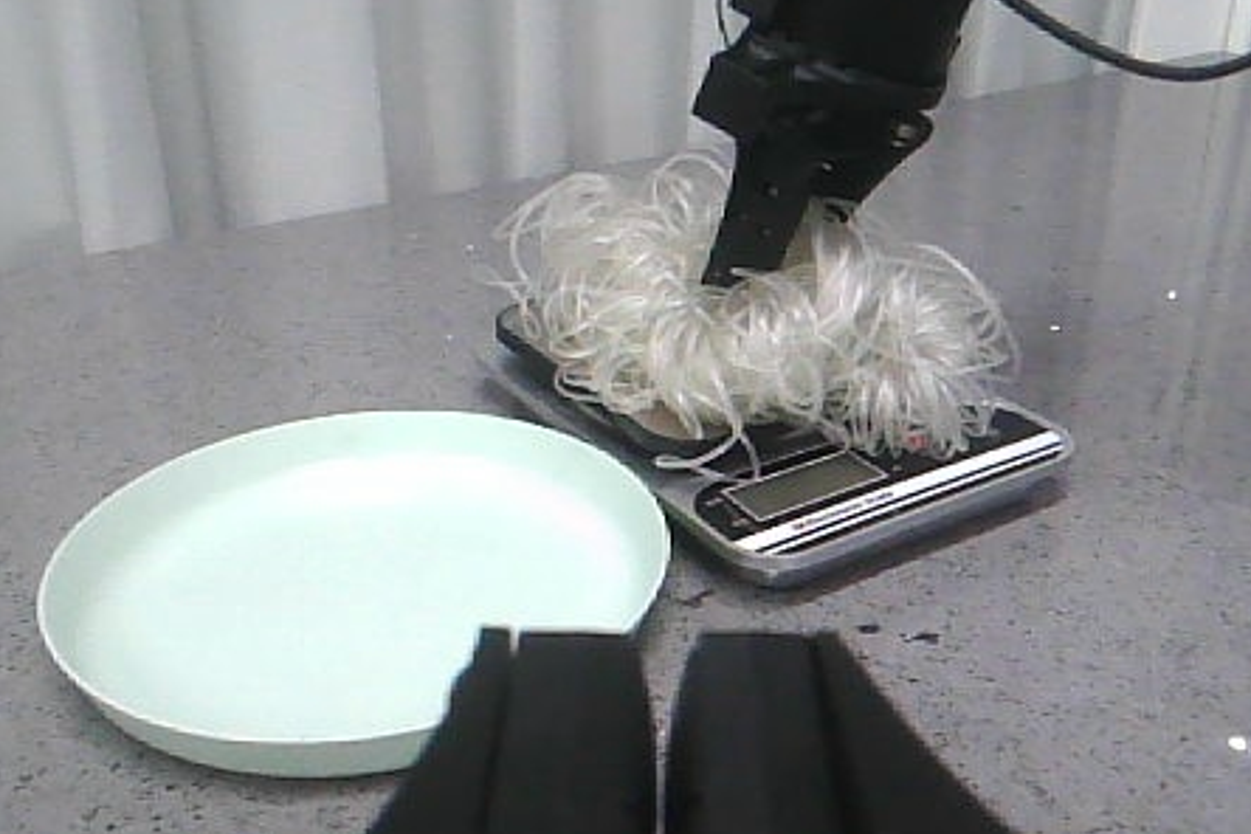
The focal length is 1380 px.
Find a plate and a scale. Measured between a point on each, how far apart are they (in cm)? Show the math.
Plate: pixel (274, 604), depth ≈ 42.1 cm
Scale: pixel (798, 511), depth ≈ 44.0 cm
Offset across the image ≈ 16.4 cm
Depth offset = 44.0 - 42.1 = 1.9 cm
Straight-line distance = sqrt(offset across the image^2 + depth offset^2) = sqrt(16.4^2 + 1.9^2) = 16.5 cm
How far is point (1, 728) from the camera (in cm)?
37.5
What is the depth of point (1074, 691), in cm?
39.3
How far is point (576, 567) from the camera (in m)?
0.433
